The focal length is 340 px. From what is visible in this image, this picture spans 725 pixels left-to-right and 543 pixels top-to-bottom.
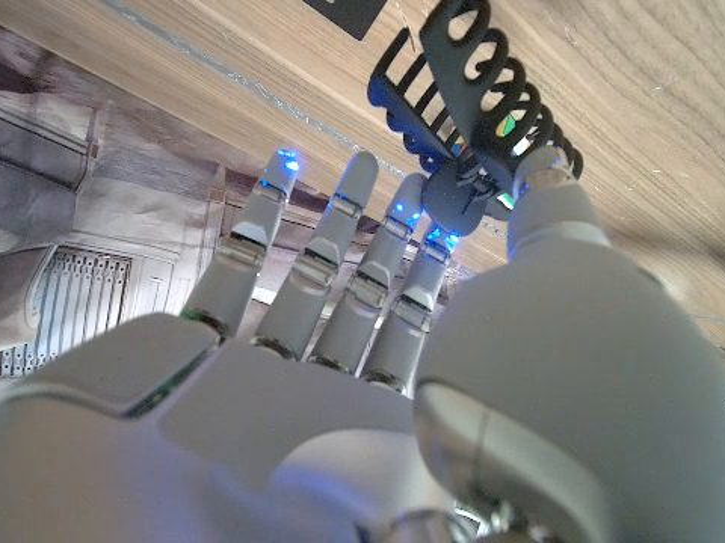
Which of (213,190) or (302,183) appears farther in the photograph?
(302,183)

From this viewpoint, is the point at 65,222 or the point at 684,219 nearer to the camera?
the point at 684,219

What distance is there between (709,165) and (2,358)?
0.796m

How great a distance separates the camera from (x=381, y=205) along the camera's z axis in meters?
0.624

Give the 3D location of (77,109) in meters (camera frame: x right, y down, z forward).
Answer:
(-0.429, -0.225, 0.504)

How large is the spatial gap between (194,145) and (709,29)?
605mm

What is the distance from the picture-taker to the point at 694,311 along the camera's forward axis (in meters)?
0.552

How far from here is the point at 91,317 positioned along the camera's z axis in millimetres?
489

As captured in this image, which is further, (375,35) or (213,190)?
(213,190)

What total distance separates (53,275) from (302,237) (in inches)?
14.71

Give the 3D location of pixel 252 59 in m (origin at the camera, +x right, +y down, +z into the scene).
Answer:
(-0.106, -0.188, 0.327)

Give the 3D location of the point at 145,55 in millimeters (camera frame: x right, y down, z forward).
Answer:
(-256, -236, 399)

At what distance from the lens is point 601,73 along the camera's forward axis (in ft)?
0.695

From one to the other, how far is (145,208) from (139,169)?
5.8cm

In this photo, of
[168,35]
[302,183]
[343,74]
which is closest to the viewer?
[343,74]

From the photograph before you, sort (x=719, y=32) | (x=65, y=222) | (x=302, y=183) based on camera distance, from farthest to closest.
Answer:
(x=302, y=183), (x=65, y=222), (x=719, y=32)

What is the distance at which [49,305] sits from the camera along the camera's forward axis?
46.6cm

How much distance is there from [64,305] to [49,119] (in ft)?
0.843

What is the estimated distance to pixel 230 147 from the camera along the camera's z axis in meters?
0.590

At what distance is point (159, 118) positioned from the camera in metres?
0.545

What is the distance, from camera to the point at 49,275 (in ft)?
1.535

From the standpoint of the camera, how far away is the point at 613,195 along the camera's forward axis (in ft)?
1.079

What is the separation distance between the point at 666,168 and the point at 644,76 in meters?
0.100
